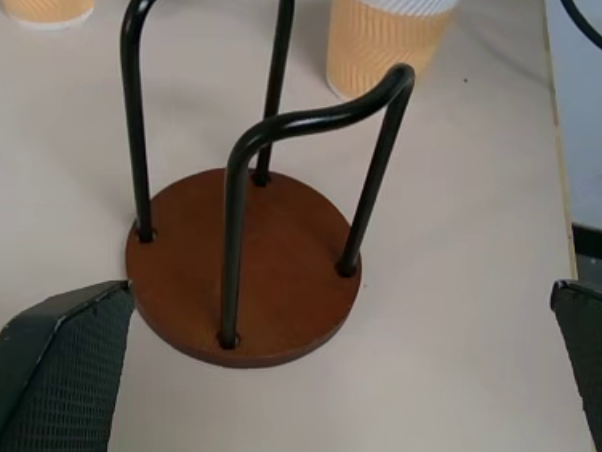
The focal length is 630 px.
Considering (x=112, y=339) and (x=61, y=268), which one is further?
(x=61, y=268)

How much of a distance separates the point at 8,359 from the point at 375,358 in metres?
0.214

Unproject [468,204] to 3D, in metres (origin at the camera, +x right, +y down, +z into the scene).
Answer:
(0.086, -0.011, 0.332)

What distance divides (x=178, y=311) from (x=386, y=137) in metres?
0.110

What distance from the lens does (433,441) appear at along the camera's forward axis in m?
0.250

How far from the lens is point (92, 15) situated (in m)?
0.384

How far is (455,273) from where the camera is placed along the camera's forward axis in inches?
11.88

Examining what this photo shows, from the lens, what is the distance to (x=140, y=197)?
250 mm

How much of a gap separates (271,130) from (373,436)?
0.450 ft

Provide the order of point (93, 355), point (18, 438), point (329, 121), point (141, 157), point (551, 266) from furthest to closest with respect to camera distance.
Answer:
point (551, 266), point (141, 157), point (329, 121), point (93, 355), point (18, 438)

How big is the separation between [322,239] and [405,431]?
0.302 feet

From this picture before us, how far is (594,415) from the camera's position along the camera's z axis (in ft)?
0.303

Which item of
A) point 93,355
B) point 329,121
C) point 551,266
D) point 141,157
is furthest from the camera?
point 551,266

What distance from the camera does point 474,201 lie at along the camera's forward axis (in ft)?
1.095

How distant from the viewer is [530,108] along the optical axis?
386 mm

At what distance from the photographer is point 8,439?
0.060 m

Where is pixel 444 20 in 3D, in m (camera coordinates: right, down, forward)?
(0.070, -0.101, 0.317)

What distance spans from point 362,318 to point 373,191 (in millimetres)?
69

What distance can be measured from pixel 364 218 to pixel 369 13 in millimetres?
123

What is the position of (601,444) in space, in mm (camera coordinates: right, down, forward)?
(43, 31, 90)

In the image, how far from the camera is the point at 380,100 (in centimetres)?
18.3

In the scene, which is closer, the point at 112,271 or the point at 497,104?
the point at 112,271

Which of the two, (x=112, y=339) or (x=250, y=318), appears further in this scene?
(x=250, y=318)
